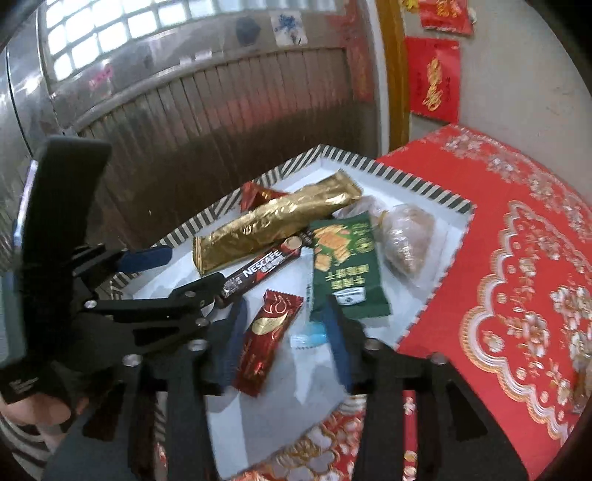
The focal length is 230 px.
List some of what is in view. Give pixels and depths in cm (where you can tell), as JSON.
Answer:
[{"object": "tray", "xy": [418, 185], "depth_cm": 21.2}, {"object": "green pack", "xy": [344, 266], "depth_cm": 15.6}, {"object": "red bar", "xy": [270, 340], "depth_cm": 15.3}, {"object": "red cloth", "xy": [518, 259]}]

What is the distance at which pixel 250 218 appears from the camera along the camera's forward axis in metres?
0.207

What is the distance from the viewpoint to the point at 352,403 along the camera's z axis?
0.119 m

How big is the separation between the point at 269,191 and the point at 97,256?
17.5 centimetres

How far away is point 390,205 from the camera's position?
23.9cm

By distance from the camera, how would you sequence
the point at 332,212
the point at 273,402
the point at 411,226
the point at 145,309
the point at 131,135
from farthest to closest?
the point at 131,135, the point at 332,212, the point at 411,226, the point at 273,402, the point at 145,309

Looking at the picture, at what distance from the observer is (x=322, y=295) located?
15.1cm

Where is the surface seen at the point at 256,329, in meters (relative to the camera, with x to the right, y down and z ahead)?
(-0.020, 0.065, 0.161)

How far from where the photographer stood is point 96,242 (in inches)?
12.98

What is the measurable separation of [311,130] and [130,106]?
0.391 m

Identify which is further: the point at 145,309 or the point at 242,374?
the point at 242,374

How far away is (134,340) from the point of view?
0.074 m

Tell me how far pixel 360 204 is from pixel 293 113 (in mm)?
342

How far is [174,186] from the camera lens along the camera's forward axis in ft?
1.254

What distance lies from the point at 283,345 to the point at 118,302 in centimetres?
11.7

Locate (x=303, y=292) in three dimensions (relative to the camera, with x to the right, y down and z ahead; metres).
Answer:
(0.017, 0.042, 0.188)

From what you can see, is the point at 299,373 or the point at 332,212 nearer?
the point at 299,373

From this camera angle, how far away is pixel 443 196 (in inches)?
7.56
